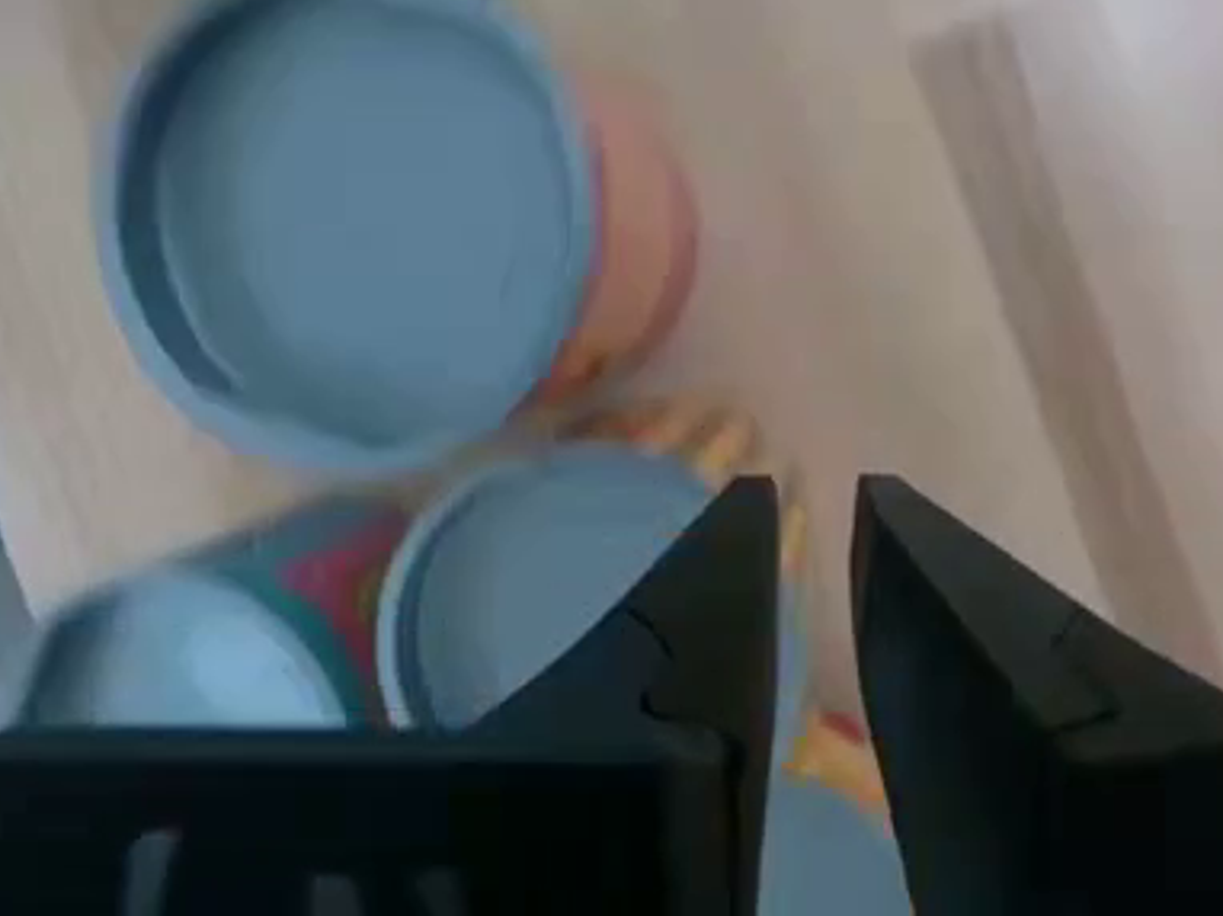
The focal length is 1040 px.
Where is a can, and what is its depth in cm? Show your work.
Position in the image: (388, 261)
Endpoints: (215, 431), (532, 37)
Apparent span = √((532 - 215)² + (431 - 37)²) = 506 px
True span ≈ 6.6 cm
Depth = focal length · true span / apparent span = 1040 · 6.6 / 506 = 13.6 cm
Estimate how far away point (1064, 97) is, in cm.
23.4
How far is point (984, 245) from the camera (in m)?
0.24
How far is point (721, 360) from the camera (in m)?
0.25
